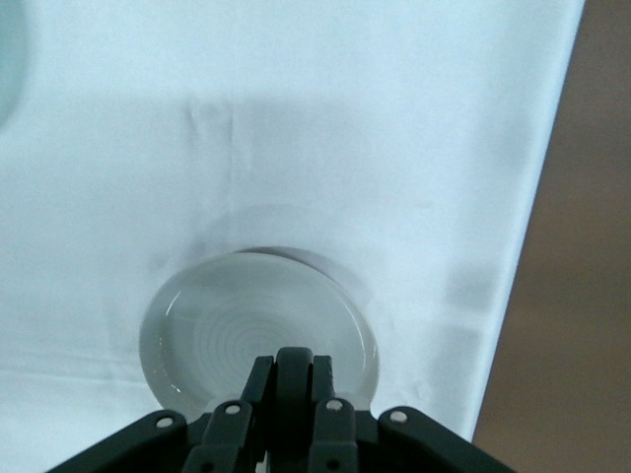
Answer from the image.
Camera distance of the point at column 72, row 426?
approx. 14 in

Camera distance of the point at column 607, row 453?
approx. 12 in

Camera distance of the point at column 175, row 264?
approx. 11 in

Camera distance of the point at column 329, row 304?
approx. 11 in

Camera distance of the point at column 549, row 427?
approx. 12 in

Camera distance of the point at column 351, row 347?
approx. 11 in

